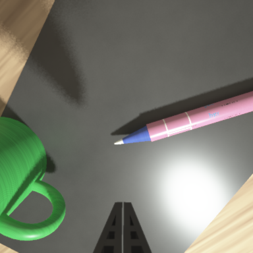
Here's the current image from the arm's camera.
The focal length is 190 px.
From the lens, the marker at (x=207, y=114) is about 150 millimeters away.
The mug at (x=0, y=182) appears at a camera distance of 120 millimeters.
Along the depth axis, the spot at (x=65, y=175) lies beyond the spot at (x=16, y=228) by 66 millimeters.
The distance between the lens and the spot at (x=207, y=110) is 151 millimeters.
Measured point to point, the spot at (x=65, y=175) and the marker at (x=207, y=114) are 142 millimeters apart.
Out of the spot at (x=182, y=58) and the spot at (x=147, y=170), the one further from the camera is the spot at (x=147, y=170).
